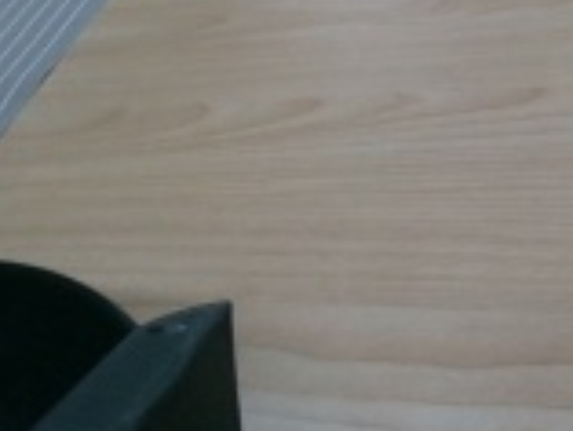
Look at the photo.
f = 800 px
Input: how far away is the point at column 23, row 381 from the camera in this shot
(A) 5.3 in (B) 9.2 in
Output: B
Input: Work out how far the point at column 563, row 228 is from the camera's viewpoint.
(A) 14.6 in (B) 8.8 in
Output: B
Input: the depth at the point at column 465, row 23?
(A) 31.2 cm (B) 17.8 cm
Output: A
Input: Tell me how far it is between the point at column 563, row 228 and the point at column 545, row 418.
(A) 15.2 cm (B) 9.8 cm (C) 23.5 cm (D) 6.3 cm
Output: D
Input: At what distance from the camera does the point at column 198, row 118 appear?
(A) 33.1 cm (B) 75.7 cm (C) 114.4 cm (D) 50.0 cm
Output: A
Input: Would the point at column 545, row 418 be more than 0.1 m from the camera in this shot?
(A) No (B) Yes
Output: B
